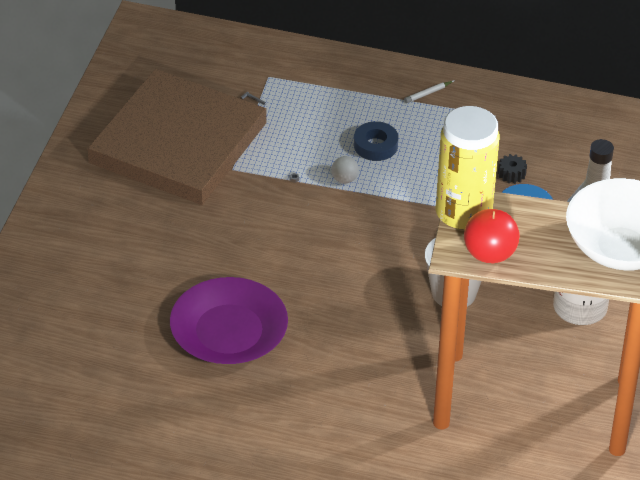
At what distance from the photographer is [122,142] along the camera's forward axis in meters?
3.412

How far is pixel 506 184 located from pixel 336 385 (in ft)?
1.524

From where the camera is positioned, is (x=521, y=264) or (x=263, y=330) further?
(x=263, y=330)

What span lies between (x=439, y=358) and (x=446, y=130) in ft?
1.086

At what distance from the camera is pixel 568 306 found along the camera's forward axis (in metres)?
3.198

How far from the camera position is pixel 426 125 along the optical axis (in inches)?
137.52

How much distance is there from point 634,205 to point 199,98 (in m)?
0.821

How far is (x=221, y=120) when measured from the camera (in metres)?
3.448

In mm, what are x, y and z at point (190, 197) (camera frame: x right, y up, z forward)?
(-187, 61, 3366)

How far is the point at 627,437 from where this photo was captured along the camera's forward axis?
303.4 cm

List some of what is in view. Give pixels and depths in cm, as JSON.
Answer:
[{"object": "pen", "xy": [427, 91], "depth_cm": 353.4}, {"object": "gear", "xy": [512, 169], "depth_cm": 340.0}]

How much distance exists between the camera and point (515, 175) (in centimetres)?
339.7

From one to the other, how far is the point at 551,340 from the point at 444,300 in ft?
1.095

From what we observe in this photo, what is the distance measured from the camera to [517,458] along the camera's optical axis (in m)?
3.047

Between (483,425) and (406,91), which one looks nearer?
(483,425)

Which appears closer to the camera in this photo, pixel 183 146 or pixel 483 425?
pixel 483 425

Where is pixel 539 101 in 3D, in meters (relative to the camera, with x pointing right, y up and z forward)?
(0.333, 0.210, 3.536)

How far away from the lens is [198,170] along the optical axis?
3.373m
